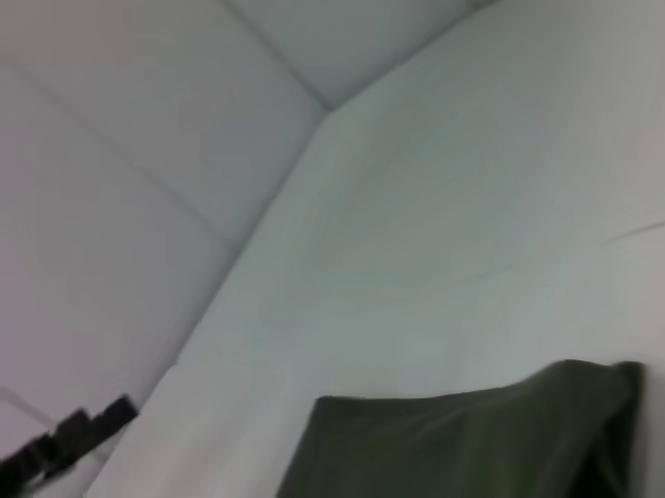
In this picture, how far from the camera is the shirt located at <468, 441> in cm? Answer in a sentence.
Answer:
From where the picture was taken, the shirt located at <468, 441> is about 39.6 cm away.
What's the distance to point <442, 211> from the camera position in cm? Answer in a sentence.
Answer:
The depth at point <442, 211> is 63.1 cm.
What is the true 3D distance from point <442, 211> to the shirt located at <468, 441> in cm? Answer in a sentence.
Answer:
As the crow flies, point <442, 211> to the shirt located at <468, 441> is 28.5 cm.
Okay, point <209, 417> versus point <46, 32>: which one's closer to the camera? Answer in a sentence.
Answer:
Of point <209, 417> and point <46, 32>, the lower depth value goes to point <209, 417>.
